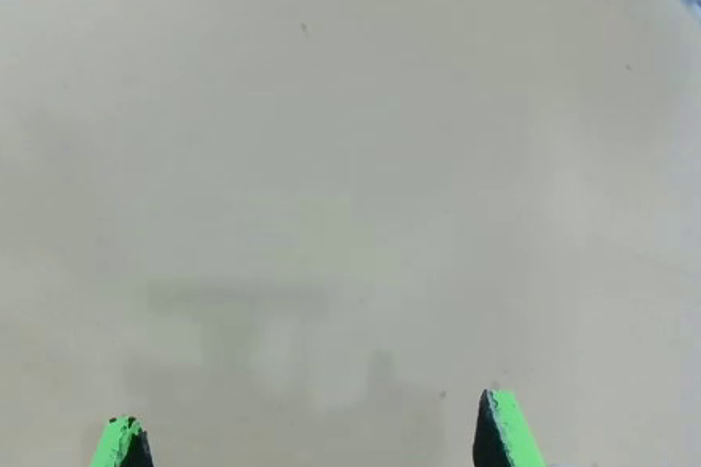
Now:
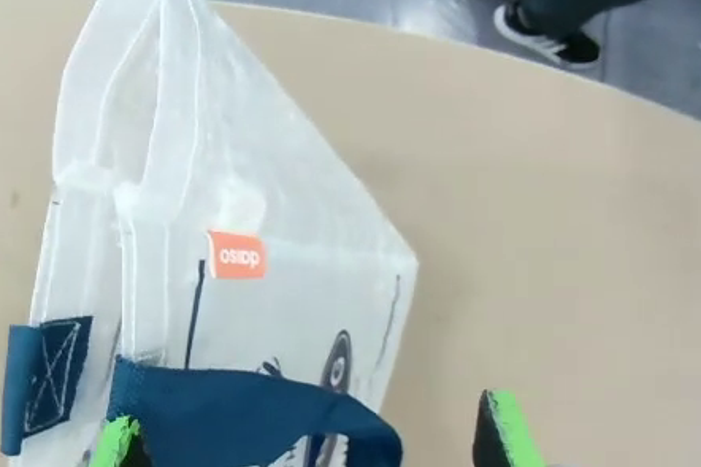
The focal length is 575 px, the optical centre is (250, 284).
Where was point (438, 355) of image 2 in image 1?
[313, 78]
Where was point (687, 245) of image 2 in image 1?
[671, 116]
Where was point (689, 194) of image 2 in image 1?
[676, 68]
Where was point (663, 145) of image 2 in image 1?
[651, 8]
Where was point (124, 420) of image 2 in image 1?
on the gripper
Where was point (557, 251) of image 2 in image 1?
[509, 32]
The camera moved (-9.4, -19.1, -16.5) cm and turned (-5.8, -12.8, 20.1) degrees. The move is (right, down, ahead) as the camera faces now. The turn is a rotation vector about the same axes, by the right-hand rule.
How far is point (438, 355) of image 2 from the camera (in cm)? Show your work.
In image 1: (313, 78)
Lens distortion: too large to triangulate
Depth: about 40.9 cm
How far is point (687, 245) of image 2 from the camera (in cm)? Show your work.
In image 1: (671, 116)
Lens distortion: too large to triangulate
Depth: about 37.0 cm
